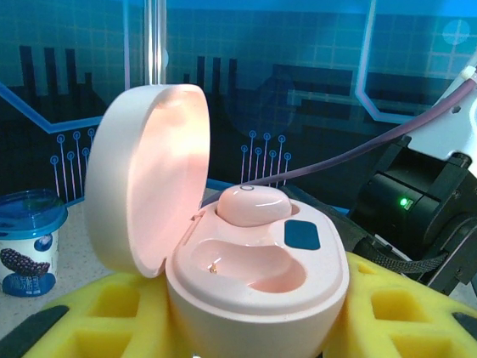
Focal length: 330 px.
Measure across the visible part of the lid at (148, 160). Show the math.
Physical size ≈ 3.5 cm
Endpoints: (130, 271), (161, 85)
Size in the image = sqrt((161 - 130)^2 + (271 - 85)^2) = 189 px
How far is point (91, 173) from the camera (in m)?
0.05
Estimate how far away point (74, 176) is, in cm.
68.7
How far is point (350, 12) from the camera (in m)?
0.66
